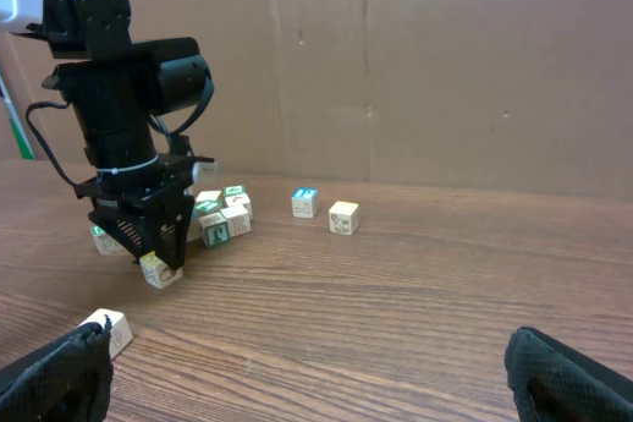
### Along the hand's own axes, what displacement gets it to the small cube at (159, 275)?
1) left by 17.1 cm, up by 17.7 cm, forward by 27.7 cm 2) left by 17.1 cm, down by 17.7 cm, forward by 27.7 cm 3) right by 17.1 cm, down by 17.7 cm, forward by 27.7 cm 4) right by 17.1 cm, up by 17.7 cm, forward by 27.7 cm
2

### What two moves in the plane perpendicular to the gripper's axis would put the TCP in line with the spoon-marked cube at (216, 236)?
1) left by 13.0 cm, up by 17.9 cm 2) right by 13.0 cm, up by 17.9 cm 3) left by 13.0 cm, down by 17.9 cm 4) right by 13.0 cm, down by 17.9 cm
3

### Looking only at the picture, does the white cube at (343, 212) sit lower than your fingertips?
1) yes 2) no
2

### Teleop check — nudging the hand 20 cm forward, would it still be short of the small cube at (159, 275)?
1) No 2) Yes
2

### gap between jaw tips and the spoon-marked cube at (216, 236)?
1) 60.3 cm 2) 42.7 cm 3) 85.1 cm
2

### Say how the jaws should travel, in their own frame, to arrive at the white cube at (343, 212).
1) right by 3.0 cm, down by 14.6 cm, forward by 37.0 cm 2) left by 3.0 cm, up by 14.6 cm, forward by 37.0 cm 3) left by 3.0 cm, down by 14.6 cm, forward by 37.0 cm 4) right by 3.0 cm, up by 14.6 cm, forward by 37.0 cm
1

